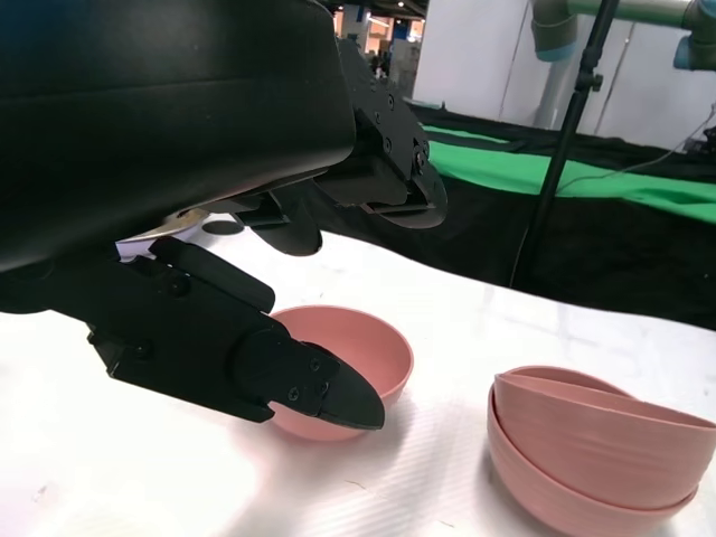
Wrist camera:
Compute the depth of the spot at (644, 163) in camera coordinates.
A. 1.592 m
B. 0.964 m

B

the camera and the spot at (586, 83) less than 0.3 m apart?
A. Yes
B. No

B

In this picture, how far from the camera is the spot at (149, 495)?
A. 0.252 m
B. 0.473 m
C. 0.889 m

A

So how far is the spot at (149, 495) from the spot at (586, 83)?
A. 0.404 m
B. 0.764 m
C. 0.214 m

B

